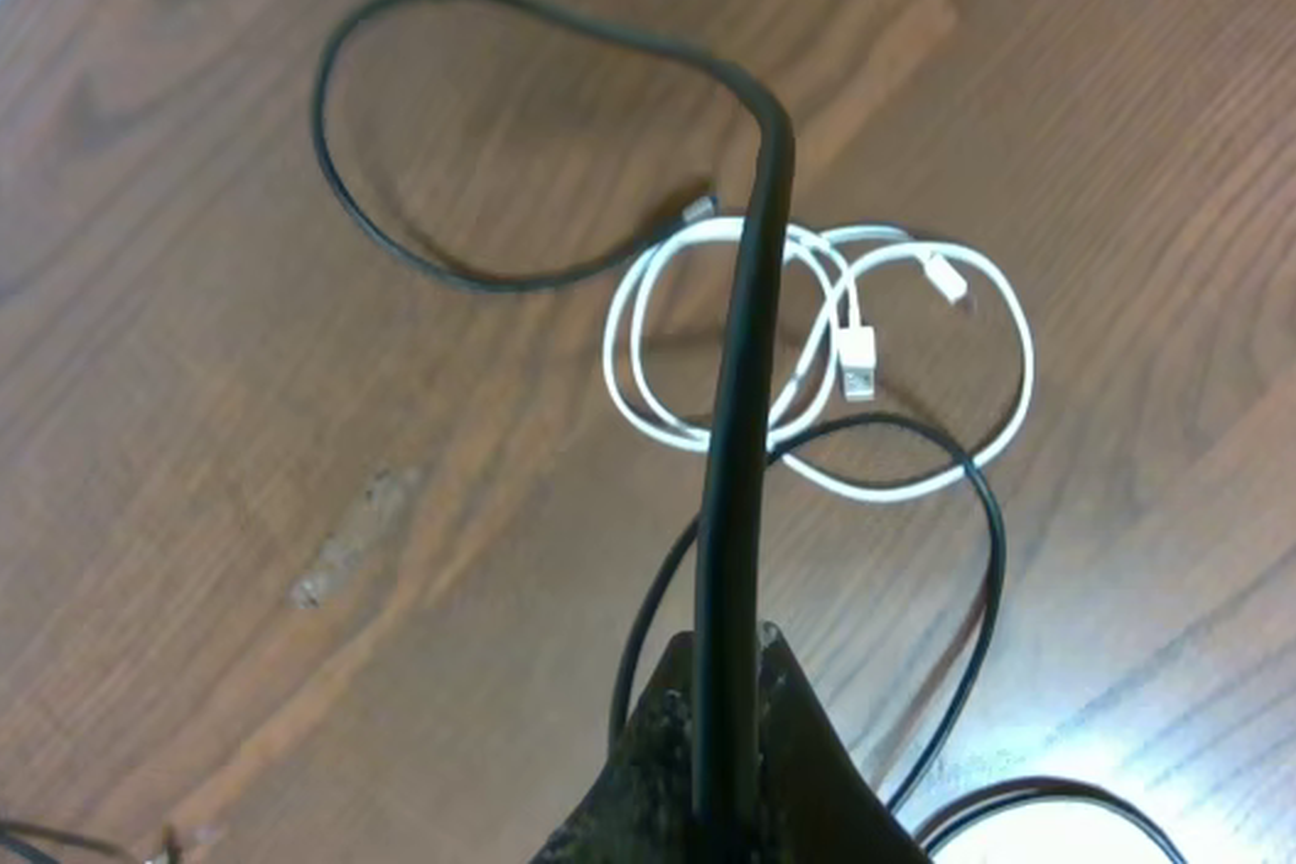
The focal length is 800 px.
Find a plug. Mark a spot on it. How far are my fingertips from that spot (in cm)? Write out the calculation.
Where the fingertips would meet: pixel (702, 711), depth ≈ 9.5 cm
Plug: pixel (855, 337), depth ≈ 31.6 cm
Ahead = object depth - fingertip depth = 31.6 - 9.5 = 22.1 cm
Right of the fingertips ≈ 6.0 cm
Down from the fingertips ≈ -6.7 cm
Total distance = √(ahead² + right² + down²) = √(22.1² + 6.0² + (-6.7)²) = 23.9 cm
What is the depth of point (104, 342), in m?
0.367
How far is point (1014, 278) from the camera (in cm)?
30.8
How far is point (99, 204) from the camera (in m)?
0.369
